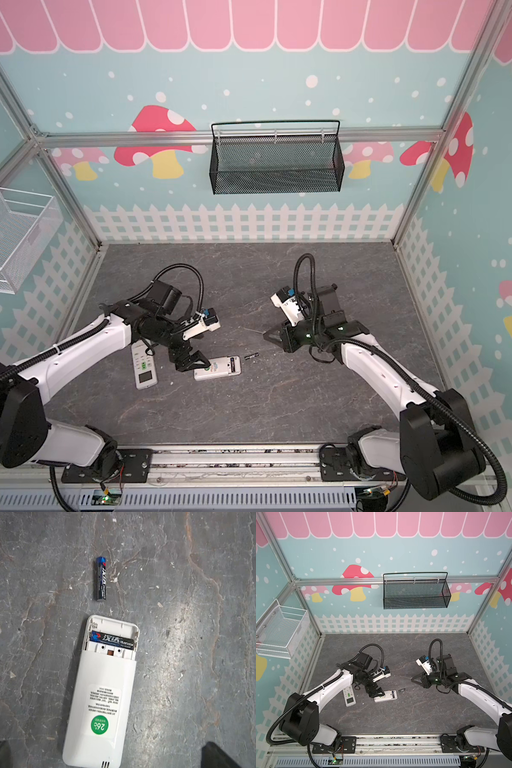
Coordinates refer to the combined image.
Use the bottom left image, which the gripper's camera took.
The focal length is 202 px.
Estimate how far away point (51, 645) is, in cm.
19.9
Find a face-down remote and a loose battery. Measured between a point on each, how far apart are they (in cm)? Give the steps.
Face-down remote: at (99, 703), depth ≈ 18.3 cm
Loose battery: at (101, 579), depth ≈ 20.4 cm
Offset in the image plane ≈ 11.1 cm
Depth offset = 20.4 − 18.3 = 2.1 cm
Total distance = √(offset in the image plane² + depth offset²) = √(11.1² + 2.1²) = 11.3 cm
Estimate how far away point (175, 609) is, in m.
0.223
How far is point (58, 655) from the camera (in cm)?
20.0
